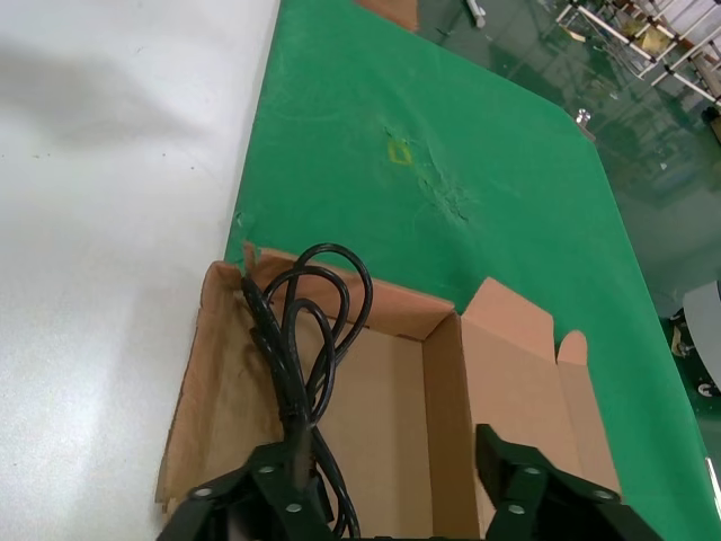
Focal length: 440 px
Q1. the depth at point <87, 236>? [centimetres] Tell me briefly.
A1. Seen from the camera, point <87, 236> lies at a depth of 33.0 centimetres.

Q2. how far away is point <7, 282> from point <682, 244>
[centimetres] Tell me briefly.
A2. From point <682, 244> to point <7, 282> it is 324.4 centimetres.

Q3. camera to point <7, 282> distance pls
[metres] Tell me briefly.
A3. The estimated depth of point <7, 282> from the camera is 0.292 metres.

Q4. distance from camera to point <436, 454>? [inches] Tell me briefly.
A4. In this image, the depth of point <436, 454> is roughly 14.0 inches.

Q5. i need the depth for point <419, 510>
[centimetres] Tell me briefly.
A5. The range from the camera to point <419, 510> is 33.7 centimetres.

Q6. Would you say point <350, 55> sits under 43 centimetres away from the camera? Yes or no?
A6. No.

